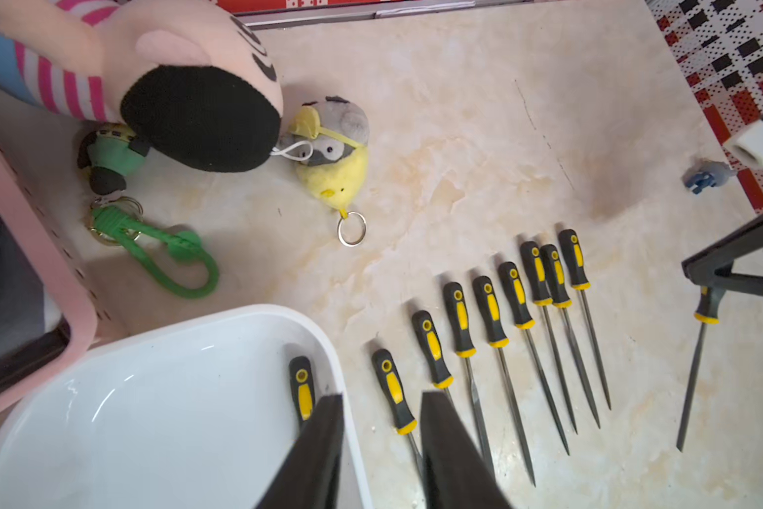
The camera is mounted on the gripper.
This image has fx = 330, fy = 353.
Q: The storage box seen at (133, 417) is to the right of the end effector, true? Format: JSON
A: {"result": false}
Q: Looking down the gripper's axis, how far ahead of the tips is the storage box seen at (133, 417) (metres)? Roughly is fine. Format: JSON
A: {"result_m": 0.08}
